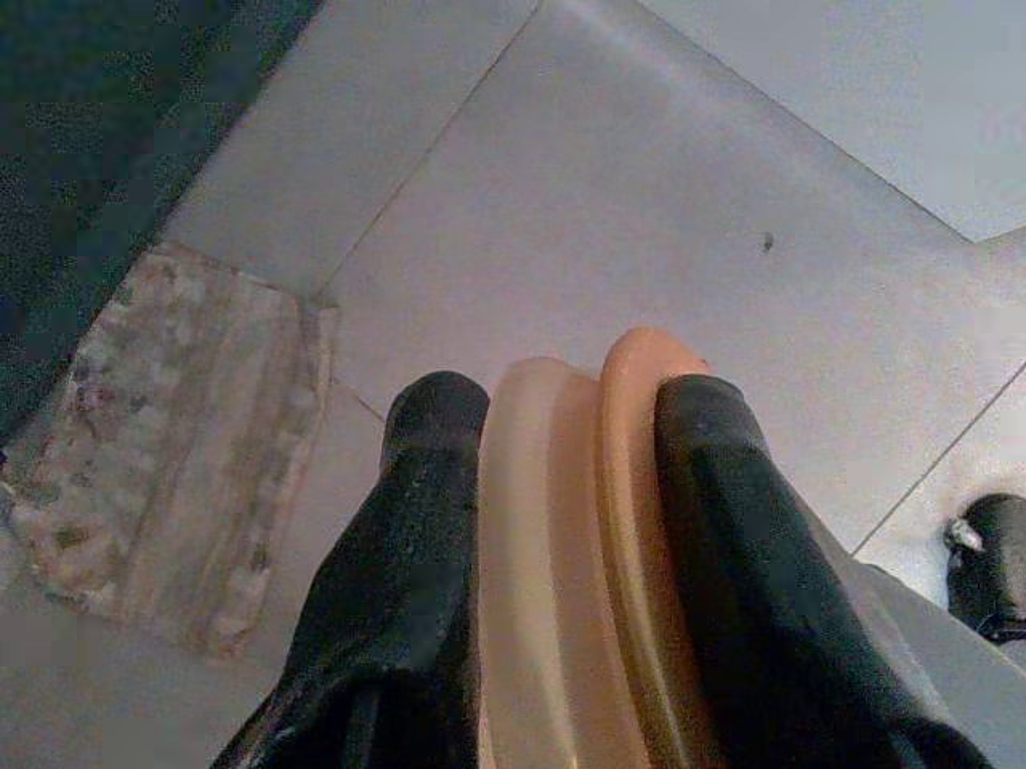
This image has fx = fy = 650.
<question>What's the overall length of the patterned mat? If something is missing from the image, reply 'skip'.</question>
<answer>40.9 cm</answer>
